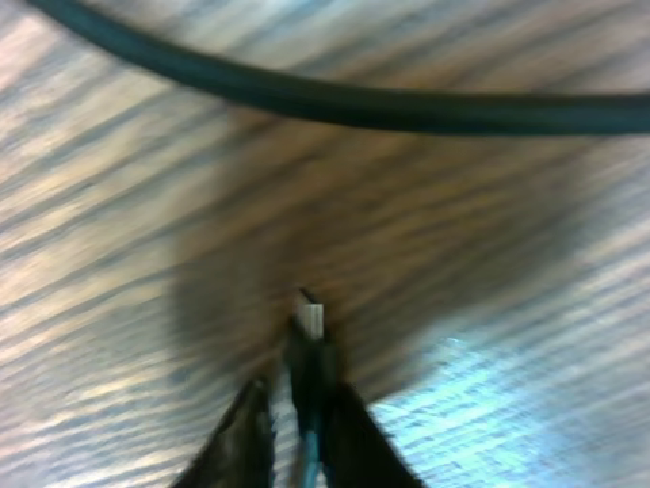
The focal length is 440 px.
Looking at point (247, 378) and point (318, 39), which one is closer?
point (318, 39)

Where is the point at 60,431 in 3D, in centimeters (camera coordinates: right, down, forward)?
(-6.7, 4.8, 10.8)

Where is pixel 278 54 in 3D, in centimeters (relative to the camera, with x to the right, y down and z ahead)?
(-0.8, -3.2, 7.4)

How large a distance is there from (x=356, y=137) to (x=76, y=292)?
6.8 centimetres

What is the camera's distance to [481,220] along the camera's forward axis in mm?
80

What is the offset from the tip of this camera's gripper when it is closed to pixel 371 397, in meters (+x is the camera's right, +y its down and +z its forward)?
(0.014, -0.001, 0.001)

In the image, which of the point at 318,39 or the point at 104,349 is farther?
the point at 104,349

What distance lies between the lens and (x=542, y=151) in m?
0.075

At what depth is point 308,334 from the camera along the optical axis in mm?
89

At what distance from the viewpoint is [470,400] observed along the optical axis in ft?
0.308

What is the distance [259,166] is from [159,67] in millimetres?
24

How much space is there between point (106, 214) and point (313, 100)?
0.047 m

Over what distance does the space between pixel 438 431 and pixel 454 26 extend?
0.265 feet

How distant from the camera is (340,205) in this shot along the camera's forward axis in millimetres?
81

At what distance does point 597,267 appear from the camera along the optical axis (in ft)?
0.269

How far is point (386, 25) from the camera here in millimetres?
71

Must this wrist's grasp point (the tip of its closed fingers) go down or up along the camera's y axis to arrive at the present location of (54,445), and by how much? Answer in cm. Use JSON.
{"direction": "down", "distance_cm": 1.7}

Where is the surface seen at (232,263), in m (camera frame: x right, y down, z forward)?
(-0.019, 0.004, 0.088)

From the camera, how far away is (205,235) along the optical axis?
0.086 meters

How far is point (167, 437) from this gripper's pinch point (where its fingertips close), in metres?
0.039

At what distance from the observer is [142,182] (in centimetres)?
8.4

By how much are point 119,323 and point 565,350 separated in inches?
3.67

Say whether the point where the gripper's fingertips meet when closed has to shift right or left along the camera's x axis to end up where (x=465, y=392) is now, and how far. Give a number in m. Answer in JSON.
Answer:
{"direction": "right", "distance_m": 0.033}

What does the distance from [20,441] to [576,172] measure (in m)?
0.142
